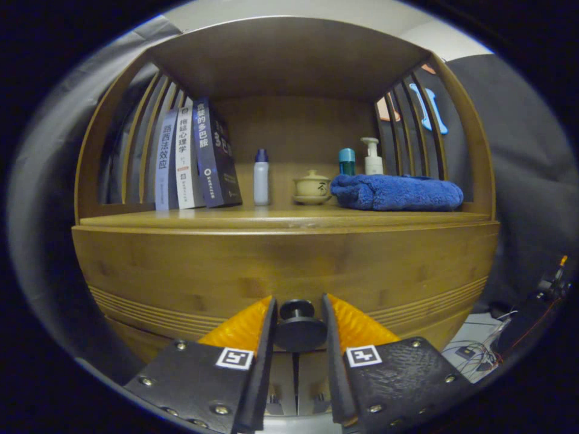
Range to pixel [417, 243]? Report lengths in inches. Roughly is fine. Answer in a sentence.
The camera sees pixel [417, 243] at a depth of 5 in.
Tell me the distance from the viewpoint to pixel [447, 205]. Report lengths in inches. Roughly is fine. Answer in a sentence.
From the lens, pixel [447, 205] is about 8 in away.
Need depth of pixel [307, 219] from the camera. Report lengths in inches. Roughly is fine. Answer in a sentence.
Looking through the camera, pixel [307, 219] is about 6 in away.
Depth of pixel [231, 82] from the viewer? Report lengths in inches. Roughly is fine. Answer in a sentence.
In this image, the depth of pixel [231, 82] is roughly 15 in.
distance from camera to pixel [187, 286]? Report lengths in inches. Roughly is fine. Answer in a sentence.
The z-distance from the camera to pixel [187, 286] is 5 in.
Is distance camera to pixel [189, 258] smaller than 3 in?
no
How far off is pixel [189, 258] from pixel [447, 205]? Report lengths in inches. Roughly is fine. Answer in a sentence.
Going straight from pixel [447, 205] to pixel [189, 258] covers 12 in.
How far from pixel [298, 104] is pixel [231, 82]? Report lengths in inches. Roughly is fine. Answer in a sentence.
The actual distance between pixel [231, 82] and pixel [298, 104] is close to 8 in.
